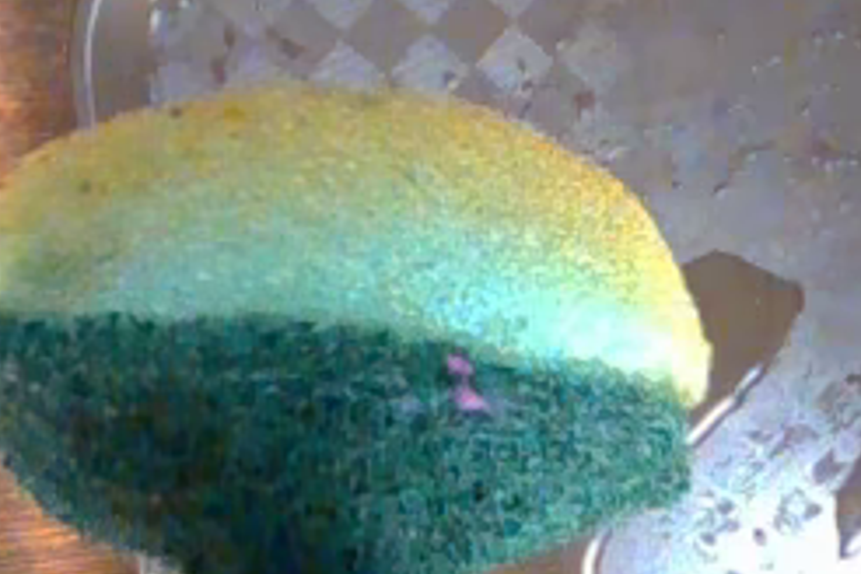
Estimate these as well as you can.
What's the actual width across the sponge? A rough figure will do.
I'd say 45 millimeters.
